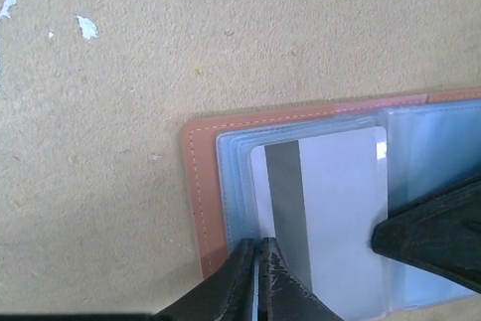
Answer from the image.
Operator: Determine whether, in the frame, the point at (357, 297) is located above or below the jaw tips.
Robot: below
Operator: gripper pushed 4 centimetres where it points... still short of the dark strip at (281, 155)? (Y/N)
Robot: N
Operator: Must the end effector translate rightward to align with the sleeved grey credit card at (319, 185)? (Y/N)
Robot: Y
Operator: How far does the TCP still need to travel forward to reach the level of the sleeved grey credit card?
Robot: 2.1 centimetres
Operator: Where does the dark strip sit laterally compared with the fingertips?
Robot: 0.9 centimetres right
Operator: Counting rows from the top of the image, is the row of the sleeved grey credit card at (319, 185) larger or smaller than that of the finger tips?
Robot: smaller
